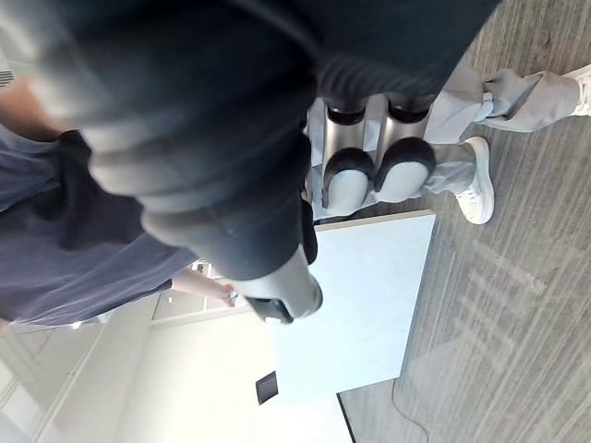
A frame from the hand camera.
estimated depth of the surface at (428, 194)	109 cm
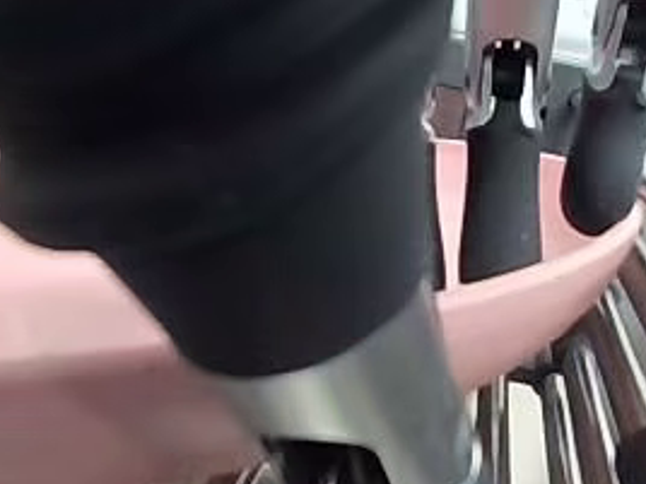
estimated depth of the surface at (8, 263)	18 cm
